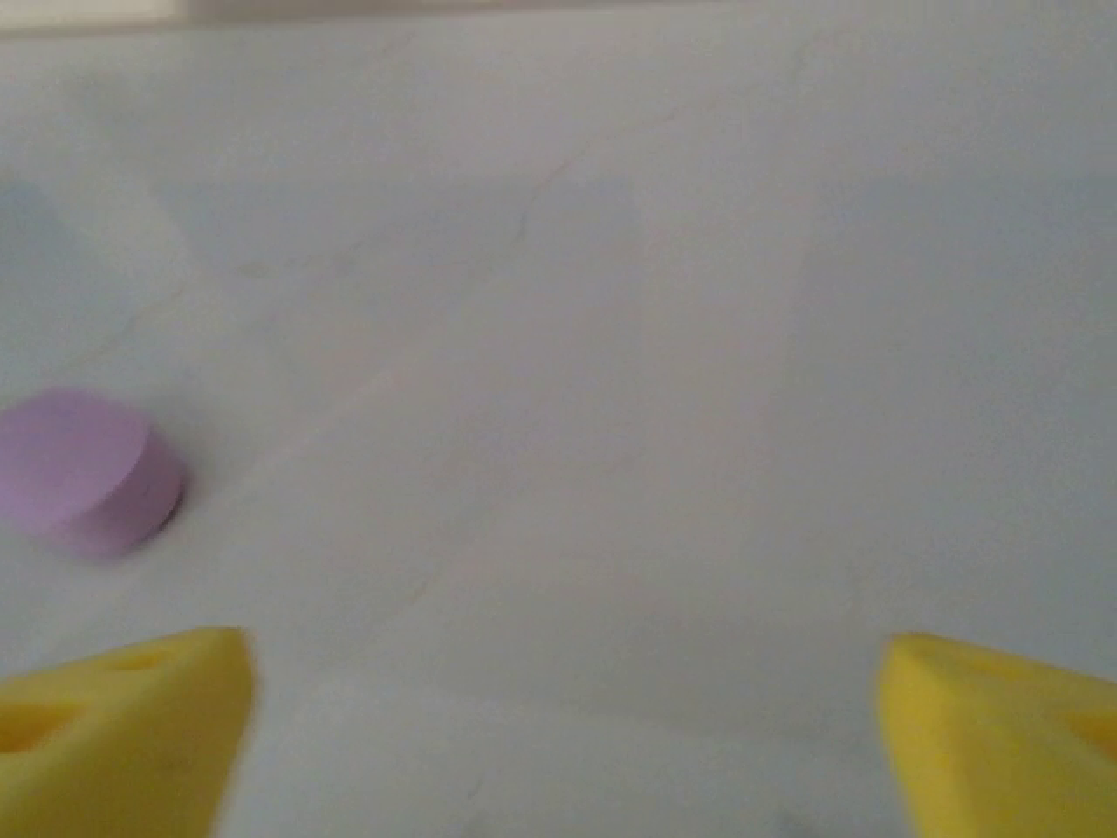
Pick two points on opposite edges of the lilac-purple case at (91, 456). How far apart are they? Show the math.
Actual size ≈ 4.6 cm
Edges: (91, 393), (91, 554)
Size in pixels = 554 - 393 = 161 px
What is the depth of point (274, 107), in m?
0.351
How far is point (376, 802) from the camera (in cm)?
14.3
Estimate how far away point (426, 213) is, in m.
0.274
